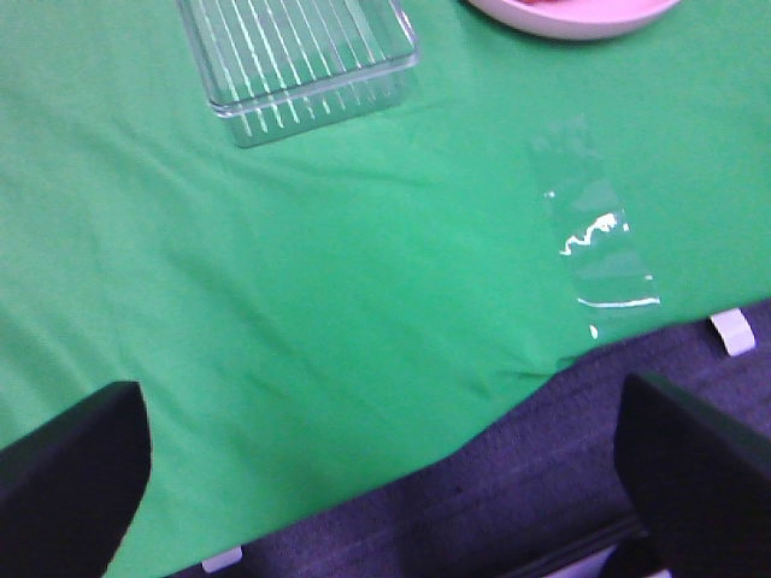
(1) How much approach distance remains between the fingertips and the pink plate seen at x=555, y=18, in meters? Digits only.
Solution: 0.334
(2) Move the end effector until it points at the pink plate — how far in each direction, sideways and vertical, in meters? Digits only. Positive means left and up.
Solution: -0.121, 0.083
